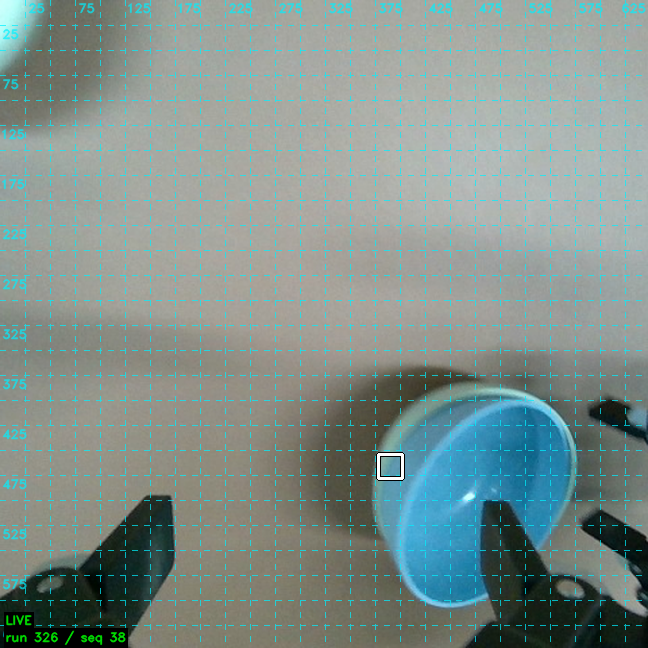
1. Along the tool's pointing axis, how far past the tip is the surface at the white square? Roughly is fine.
15 centimeters
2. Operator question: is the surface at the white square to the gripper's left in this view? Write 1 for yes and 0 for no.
0
